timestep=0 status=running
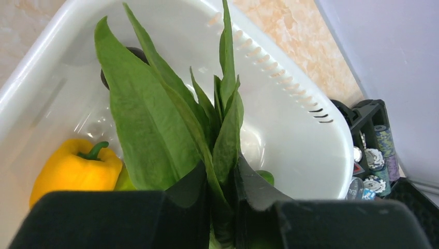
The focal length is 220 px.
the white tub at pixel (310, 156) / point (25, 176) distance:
35.3 centimetres.
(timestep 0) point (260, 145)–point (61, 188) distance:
28.8 centimetres.
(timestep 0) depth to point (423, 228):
50.0 centimetres.
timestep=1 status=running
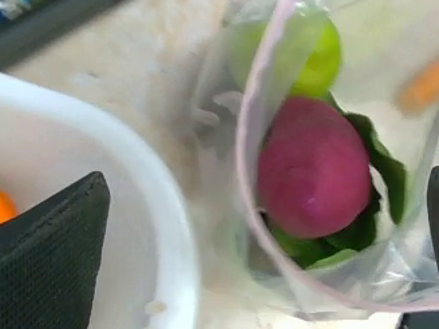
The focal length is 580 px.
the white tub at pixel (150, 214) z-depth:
28.2 centimetres.
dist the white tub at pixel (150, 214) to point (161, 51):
22.2 centimetres.
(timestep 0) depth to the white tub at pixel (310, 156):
31.8 centimetres.
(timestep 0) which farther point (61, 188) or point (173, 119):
Point (61, 188).
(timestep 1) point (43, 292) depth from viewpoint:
11.0 centimetres.
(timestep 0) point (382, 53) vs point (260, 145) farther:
Point (382, 53).
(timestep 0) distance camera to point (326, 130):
27.5 centimetres.
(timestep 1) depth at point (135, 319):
27.4 centimetres.
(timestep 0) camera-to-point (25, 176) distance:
24.7 centimetres.
